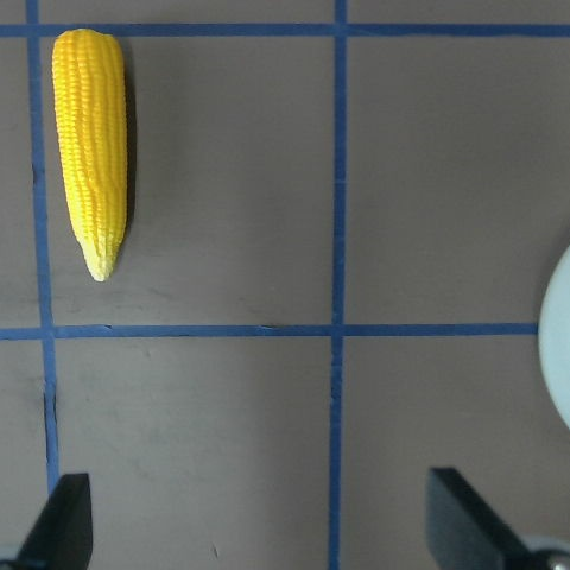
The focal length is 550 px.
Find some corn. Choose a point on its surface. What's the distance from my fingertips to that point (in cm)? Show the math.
Where the fingertips would meet: at (253, 484), depth ~ 16.0 cm
Corn: at (87, 59), depth ~ 38.9 cm
Ahead = object depth - fingertip depth = 38.9 - 16.0 = 22.9 cm
Right of the fingertips ~ -10.1 cm
Down from the fingertips ~ -21.7 cm
Straight-line distance = sqrt(ahead**2 + right**2 + down**2) = sqrt(22.9**2 + (-10.1)**2 + (-21.7)**2) = 33.1 cm
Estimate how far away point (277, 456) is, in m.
0.467
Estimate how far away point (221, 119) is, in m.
0.435
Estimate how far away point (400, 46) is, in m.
0.428
